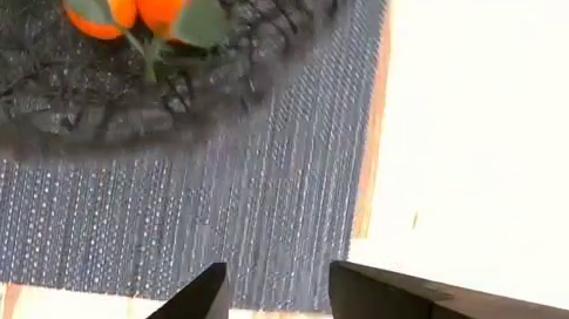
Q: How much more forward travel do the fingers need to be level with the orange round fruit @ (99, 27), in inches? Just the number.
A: 8
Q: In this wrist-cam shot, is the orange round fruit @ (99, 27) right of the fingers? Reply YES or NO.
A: NO
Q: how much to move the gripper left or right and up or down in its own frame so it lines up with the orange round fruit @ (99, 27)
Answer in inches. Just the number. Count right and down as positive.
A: [-4, -3]
